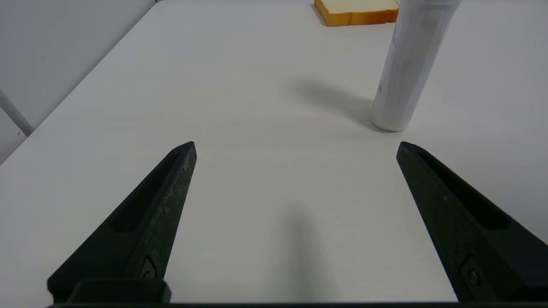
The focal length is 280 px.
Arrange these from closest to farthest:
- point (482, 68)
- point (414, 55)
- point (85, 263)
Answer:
point (85, 263) → point (414, 55) → point (482, 68)

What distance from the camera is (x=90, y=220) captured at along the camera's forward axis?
0.645 ft

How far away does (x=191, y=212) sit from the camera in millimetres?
200

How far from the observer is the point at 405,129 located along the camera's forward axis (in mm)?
262

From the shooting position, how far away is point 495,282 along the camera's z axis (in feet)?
0.222

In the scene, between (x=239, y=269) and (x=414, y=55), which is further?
(x=414, y=55)

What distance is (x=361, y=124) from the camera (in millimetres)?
268

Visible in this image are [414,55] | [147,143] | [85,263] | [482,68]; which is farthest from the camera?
[482,68]

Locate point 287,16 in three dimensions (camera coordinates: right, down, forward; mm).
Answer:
(25, -240, 475)

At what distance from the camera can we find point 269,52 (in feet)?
1.240

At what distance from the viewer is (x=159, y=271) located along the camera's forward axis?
8.1cm

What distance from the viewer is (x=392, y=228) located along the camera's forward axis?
189mm

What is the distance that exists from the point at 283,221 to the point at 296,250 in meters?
0.023

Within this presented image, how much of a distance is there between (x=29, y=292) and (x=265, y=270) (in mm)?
140

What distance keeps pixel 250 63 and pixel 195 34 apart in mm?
133

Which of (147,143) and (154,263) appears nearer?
(154,263)

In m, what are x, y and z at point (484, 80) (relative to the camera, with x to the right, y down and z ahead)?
(0.250, -0.089, 0.323)

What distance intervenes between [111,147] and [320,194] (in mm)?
191

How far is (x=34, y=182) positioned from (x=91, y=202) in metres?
0.060

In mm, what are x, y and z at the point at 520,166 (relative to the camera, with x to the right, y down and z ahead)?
(206, 9, 227)

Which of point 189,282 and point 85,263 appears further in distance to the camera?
point 189,282

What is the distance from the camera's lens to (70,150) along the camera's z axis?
0.812ft

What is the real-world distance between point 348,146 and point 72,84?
32.3 centimetres
